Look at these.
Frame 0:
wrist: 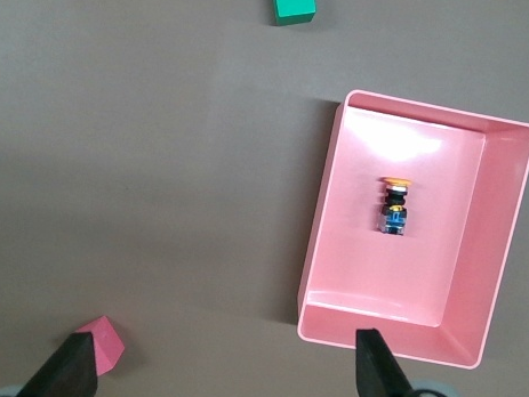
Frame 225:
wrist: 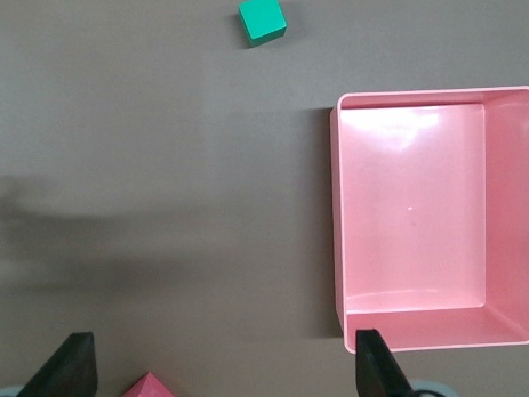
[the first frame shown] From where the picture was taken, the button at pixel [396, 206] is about 613 mm away.
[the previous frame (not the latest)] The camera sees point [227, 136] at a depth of 629 mm.
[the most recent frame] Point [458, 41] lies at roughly 610 mm from the camera.
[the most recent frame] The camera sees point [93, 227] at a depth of 629 mm.
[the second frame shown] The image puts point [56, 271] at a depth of 635 mm.
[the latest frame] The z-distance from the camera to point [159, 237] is 634 mm.
